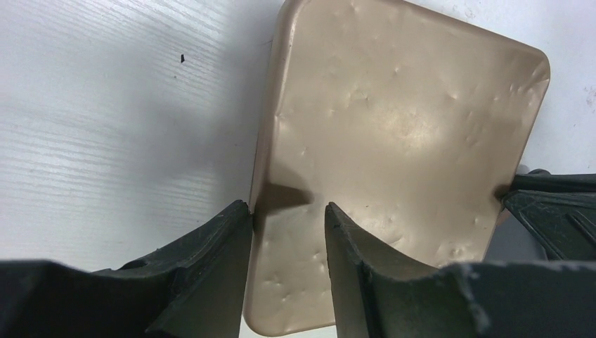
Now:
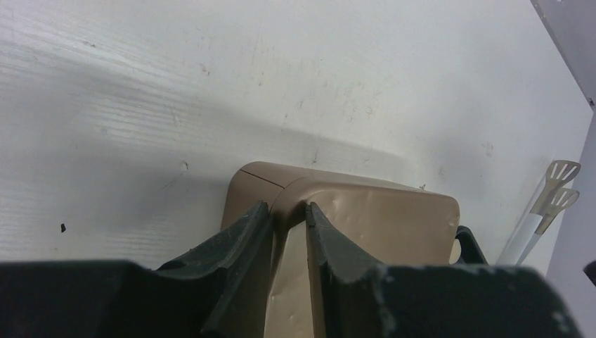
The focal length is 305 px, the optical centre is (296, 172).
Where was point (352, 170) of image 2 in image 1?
hidden
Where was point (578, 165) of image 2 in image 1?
out of view
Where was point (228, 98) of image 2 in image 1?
out of view
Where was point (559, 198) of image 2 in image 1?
out of view
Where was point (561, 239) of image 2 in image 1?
out of view
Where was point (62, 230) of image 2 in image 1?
[182, 61]
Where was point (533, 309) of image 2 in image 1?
on the gripper
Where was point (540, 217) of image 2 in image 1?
out of view
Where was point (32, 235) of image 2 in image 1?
[159, 58]
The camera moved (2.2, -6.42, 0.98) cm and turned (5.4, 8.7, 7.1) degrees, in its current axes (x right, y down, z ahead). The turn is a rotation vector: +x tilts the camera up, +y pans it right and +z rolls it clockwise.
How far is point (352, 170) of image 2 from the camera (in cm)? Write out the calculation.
Same point in image 1: hidden, so can't triangulate
Estimated depth ≈ 26.0 cm
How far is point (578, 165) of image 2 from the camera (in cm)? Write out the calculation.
Same point in image 1: out of view, so can't triangulate
Estimated depth ≈ 56.3 cm
